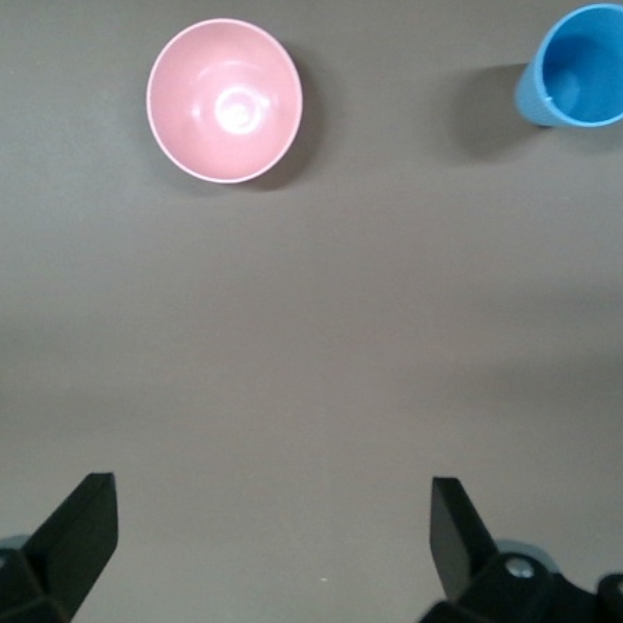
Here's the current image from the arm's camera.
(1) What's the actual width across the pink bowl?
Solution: 0.136 meters.
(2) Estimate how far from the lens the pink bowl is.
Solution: 0.499 meters.
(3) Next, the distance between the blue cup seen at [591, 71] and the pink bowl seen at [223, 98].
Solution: 0.323 meters.
